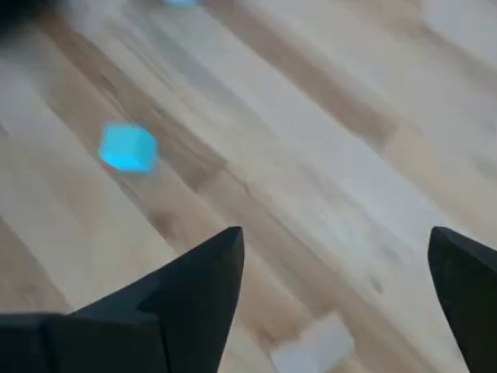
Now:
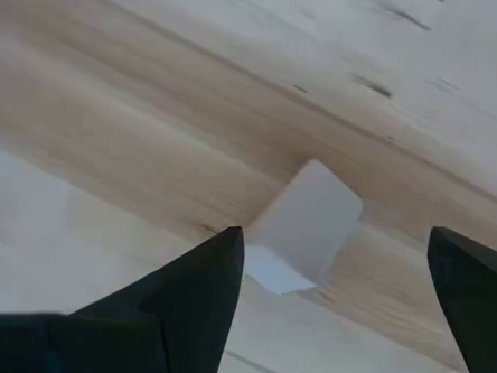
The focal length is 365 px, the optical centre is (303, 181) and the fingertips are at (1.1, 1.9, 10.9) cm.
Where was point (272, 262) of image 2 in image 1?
[300, 363]
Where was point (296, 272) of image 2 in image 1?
[314, 366]
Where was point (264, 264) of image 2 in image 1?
[295, 361]
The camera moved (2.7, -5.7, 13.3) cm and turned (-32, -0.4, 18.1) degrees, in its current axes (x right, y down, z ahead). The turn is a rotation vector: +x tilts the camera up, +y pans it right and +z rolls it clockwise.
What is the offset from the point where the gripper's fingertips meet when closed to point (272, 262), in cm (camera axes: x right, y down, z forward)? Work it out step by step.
In image 1: (300, 363)
Lens distortion: small
Corrected for the turn = (300, 363) rotated by (32, 0.4, -18.1) degrees = (323, 141)
Parallax in y = 141 - 262 = -121 px
Pixels from centre = 141 - 181 = -40 px
Depth = (focal length * move down - pixels from centre * move ahead) / parallax = (365 * (-5.7) - (-40) * 13.3) / (-121) = (-2080.5 - (-532)) / (-121) = -1548.5 / (-121) = 12.8 cm
Right of the camera = (x - centre x) * depth / focal length = (272 - 303) * 12.8 / 365 = -1.1 cm
Down from the camera = (y - centre y) * depth / focal length = (262 - 181) * 12.8 / 365 = 2.8 cm
From the fingertips = (right, down, depth) - fingertips = (-1.1, 2.8, 12.8) - (1.1, 1.9, 10.9) = (-2.2, 0.9, 1.9) cm
Between the fingers? maybe
